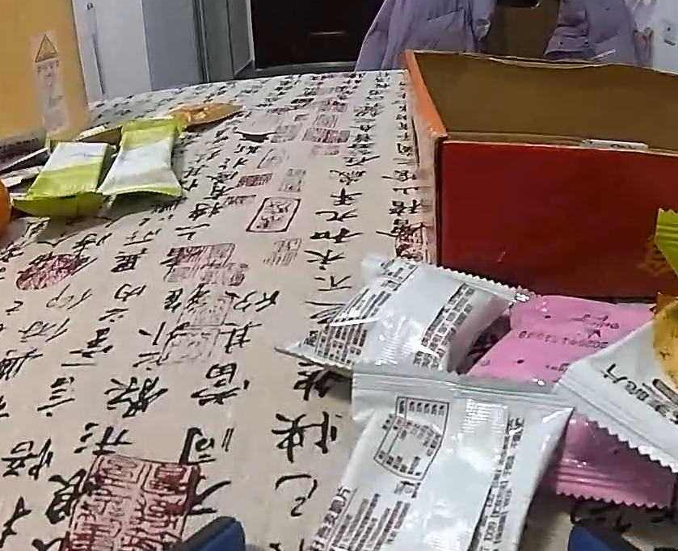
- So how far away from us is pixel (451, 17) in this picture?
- Roughly 113.1 centimetres.
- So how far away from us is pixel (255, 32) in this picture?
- Roughly 449.5 centimetres.
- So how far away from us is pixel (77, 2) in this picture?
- Roughly 238.6 centimetres.
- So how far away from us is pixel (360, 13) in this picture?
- Roughly 444.9 centimetres.
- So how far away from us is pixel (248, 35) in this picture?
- Roughly 454.4 centimetres.
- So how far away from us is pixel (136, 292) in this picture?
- Roughly 28.0 centimetres.
